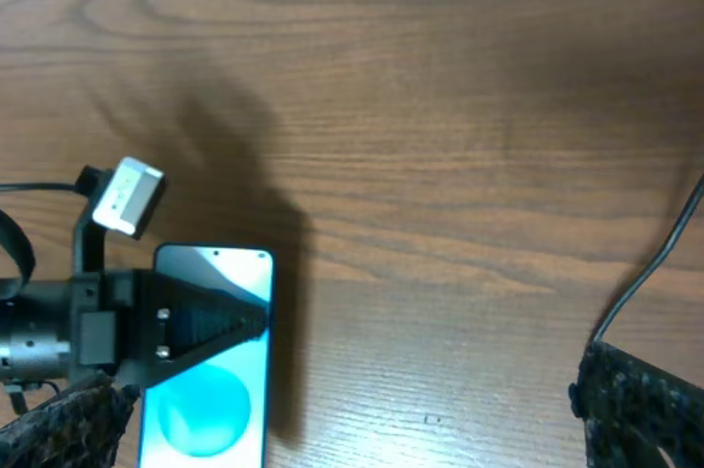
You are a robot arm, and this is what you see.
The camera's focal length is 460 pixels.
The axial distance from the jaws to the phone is 14.1 cm.
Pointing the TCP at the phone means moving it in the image down.
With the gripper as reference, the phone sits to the left.
